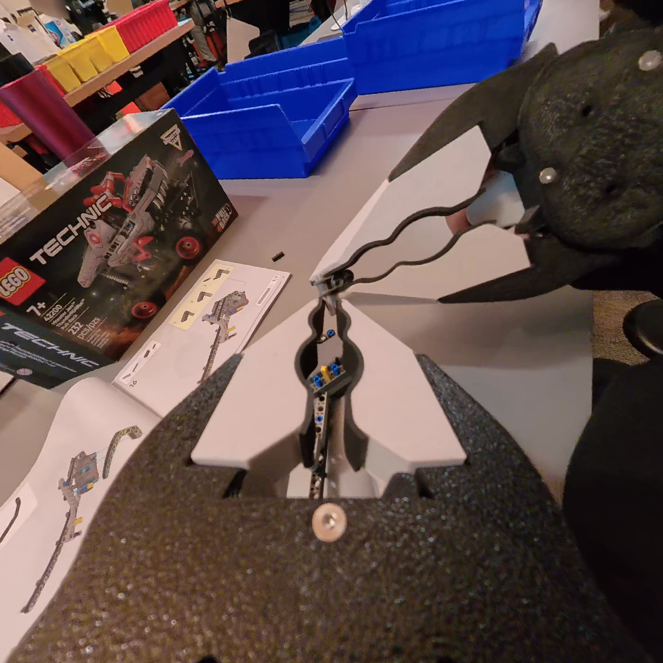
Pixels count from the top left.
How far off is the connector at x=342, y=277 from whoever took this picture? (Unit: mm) Roughly 149 mm.
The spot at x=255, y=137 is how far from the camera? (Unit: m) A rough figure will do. 0.40 m.
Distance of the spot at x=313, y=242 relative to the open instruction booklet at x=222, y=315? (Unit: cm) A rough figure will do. That's roughly 14 cm.
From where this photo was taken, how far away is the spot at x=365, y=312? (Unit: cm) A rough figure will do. It's about 27 cm away.
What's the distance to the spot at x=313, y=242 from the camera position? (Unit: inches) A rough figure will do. The camera is 14 in from the spot at x=313, y=242.
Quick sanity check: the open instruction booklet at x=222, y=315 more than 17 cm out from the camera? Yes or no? yes
